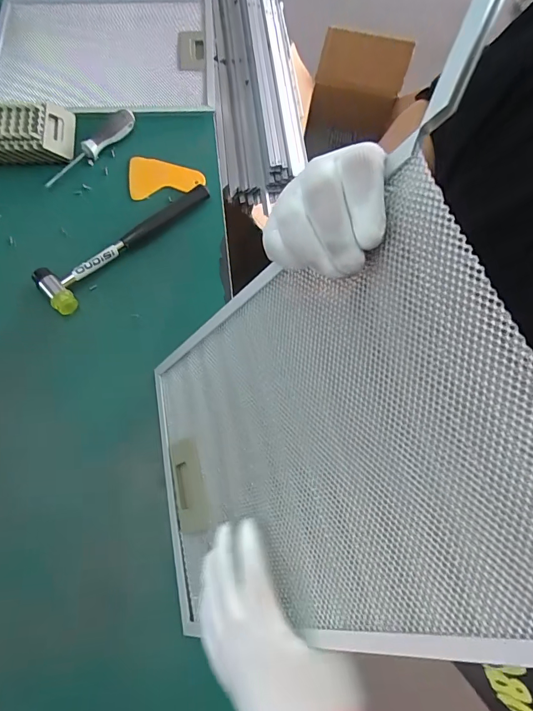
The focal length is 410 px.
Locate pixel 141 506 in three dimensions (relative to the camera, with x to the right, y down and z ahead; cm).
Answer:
(-13.1, 15.7, 42.2)

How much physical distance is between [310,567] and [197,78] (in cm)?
76.1

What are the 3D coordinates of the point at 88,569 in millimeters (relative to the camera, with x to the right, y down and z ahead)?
(-175, 208, 393)

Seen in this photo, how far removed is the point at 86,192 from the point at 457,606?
57.6 centimetres

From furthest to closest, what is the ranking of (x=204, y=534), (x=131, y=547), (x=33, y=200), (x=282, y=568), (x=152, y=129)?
1. (x=152, y=129)
2. (x=33, y=200)
3. (x=131, y=547)
4. (x=204, y=534)
5. (x=282, y=568)

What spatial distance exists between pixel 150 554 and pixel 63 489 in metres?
0.112

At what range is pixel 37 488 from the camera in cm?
40.7

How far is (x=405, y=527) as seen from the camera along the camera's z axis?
0.269m

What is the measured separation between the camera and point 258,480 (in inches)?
12.90

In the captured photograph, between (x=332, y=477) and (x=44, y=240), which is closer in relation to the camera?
(x=332, y=477)

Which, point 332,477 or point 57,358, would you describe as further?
point 57,358

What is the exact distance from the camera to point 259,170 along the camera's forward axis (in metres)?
1.309

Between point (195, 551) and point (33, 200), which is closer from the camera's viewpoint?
point (195, 551)

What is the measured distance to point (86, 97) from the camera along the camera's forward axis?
2.715ft

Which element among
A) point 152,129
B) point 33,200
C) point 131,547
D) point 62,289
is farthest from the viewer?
point 152,129

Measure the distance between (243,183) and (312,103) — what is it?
0.292 meters

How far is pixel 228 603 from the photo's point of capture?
30.7 centimetres

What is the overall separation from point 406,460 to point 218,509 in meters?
0.167

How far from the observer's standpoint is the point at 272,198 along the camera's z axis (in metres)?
0.782

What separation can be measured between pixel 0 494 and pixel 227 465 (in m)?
0.240

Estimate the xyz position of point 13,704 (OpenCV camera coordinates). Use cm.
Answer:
(-21.2, 29.0, 33.2)

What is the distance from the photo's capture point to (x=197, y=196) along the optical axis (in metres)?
0.536

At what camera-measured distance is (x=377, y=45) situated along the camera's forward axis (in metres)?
1.071
